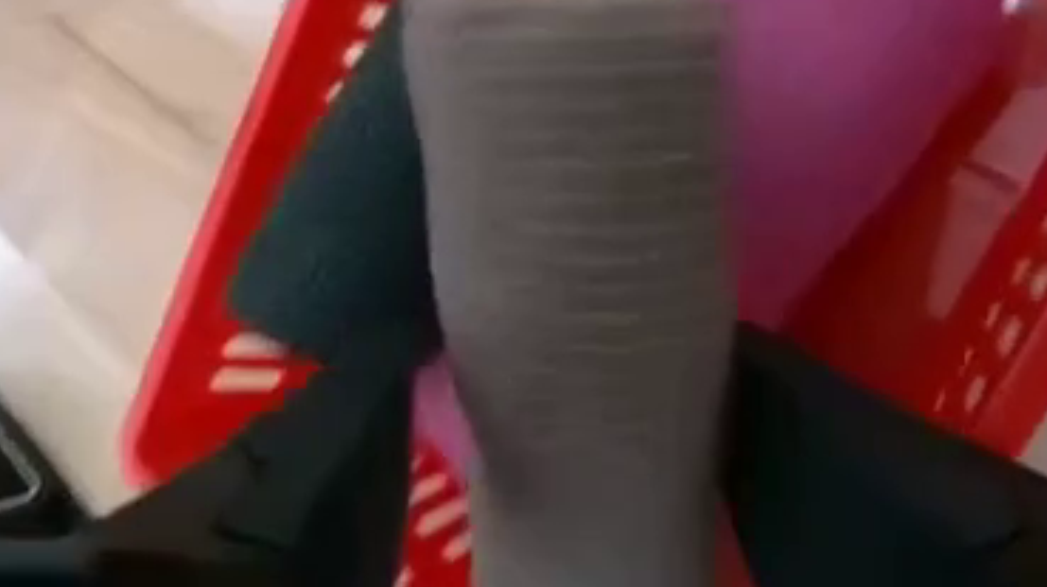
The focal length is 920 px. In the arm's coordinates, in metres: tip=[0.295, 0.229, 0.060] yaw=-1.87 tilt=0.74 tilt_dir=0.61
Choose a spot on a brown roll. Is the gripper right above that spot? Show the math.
Brown roll: at (571, 225)
Where the gripper would land: (558, 356)
Gap right in the picture ≈ 0.015 m
Gap up in the picture ≈ 0.015 m
Picture right, in the arm's axes = (cos(yaw), sin(yaw)) = (cos(-1.87), sin(-1.87)) = (-0.295, -0.956)
Picture up, in the arm's axes = (-sin(yaw), cos(yaw)) = (0.956, -0.295)
Move = gap right × picture right + gap up × picture up = 0.015 × (-0.295, -0.956) + 0.015 × (0.956, -0.295) = (0.010, -0.019) m
Target = tip + move = (0.295, 0.229) + (0.010, -0.019) = (0.305, 0.210) m
Distance to move = √(0.010² + (-0.019)²) = 0.021 m
Lined up (within 0.02 m)? 0.021 ≥ 0.02, so no
